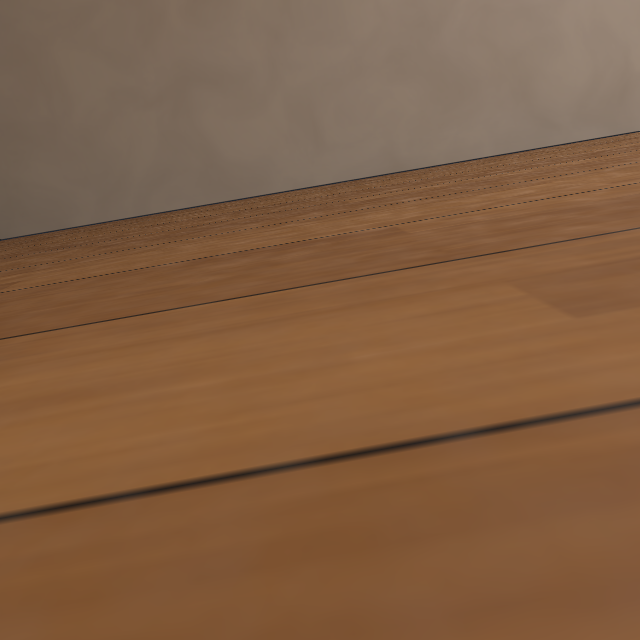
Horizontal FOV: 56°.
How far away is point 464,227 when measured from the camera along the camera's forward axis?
0.86 m

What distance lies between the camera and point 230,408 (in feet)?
1.11

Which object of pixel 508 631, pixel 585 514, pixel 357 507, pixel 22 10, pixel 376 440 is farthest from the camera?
pixel 22 10

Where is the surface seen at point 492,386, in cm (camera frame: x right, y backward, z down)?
(9.0, -31.0, 3.5)

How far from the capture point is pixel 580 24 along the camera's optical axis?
3.02 m

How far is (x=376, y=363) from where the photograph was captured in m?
0.37

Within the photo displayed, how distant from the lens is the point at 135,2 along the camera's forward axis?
2858 mm

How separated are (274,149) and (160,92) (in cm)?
62.3

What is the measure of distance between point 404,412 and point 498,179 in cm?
143.0

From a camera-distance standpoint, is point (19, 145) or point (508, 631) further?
point (19, 145)

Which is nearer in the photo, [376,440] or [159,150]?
[376,440]

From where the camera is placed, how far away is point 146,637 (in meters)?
0.18

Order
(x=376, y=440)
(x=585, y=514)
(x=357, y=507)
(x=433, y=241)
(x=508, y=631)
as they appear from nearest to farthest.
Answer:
1. (x=508, y=631)
2. (x=585, y=514)
3. (x=357, y=507)
4. (x=376, y=440)
5. (x=433, y=241)

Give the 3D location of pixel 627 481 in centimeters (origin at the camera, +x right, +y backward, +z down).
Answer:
(11.0, -21.2, 5.8)

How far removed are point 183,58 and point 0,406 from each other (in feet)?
9.49

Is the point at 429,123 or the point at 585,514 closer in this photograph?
the point at 585,514

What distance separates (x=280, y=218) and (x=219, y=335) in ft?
3.49

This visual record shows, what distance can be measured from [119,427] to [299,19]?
300.6cm

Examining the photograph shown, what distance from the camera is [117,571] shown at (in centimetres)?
21.0

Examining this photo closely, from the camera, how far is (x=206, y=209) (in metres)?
2.61

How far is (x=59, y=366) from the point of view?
0.49 meters

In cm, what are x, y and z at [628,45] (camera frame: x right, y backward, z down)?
(158.3, -305.6, -140.8)

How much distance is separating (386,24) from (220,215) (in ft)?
5.19
